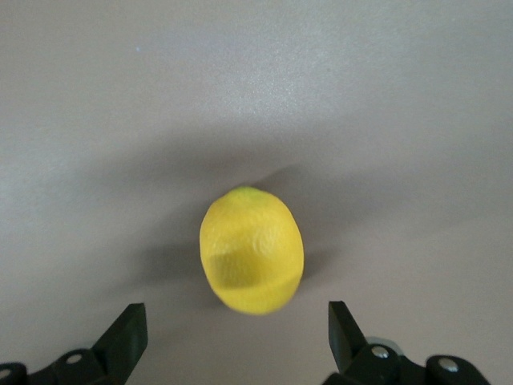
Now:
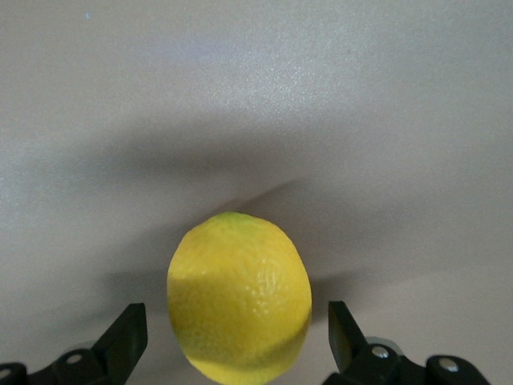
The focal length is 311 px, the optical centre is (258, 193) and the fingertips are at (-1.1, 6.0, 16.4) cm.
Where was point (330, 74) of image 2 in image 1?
[315, 87]
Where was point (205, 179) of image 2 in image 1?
[222, 167]
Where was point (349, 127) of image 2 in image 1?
[331, 126]
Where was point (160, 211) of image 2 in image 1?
[187, 193]
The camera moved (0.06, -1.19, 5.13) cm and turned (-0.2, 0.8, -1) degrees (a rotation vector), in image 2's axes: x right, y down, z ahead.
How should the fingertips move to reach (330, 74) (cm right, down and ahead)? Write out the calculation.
Same point in image 1: (315, 87)
Lens distortion: small
Without the rotation = (315, 87) rotated by (0.2, -0.8, 1) degrees = (312, 87)
Parallax in x = 312 - 330 = -18 px
Pixels from centre = 312 - 258 = 54 px
Depth = (focal length * move right - pixels from centre * move ahead) / parallax = (311 * 0.06 - 54 * 5.13) / (-18) = (18.66 - 277.02) / (-18) = -258.36 / (-18) = 14.4 cm
Right of the camera = (x - centre x) * depth / focal length = (330 - 258) * 14.4 / 311 = 3.3 cm
Down from the camera = (y - centre y) * depth / focal length = (74 - 193) * 14.4 / 311 = -5.5 cm
Offset = (right, down, depth) - fingertips = (3.3, -5.5, 14.4) - (-1.1, 6.0, 16.4) = (4.4, -11.5, -2.0) cm
Between the fingers? no
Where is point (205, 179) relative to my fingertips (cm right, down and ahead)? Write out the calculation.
Same point in image 1: (222, 167)
Lens distortion: small
Without the rotation = (222, 167) rotated by (0.2, -0.8, 1) degrees = (218, 165)
Parallax in y = 165 - 179 = -14 px
Pixels from centre = 165 - 193 = -28 px
Depth = (focal length * move down - pixels from centre * move ahead) / parallax = (311 * (-1.19) - (-28) * 5.13) / (-14) = (-370.09 - (-143.64)) / (-14) = -226.45 / (-14) = 16.2 cm
Right of the camera = (x - centre x) * depth / focal length = (205 - 258) * 16.2 / 311 = -2.8 cm
Down from the camera = (y - centre y) * depth / focal length = (179 - 193) * 16.2 / 311 = -0.7 cm
Offset = (right, down, depth) - fingertips = (-2.8, -0.7, 16.2) - (-1.1, 6.0, 16.4) = (-1.7, -6.7, -0.2) cm
Between the fingers? no
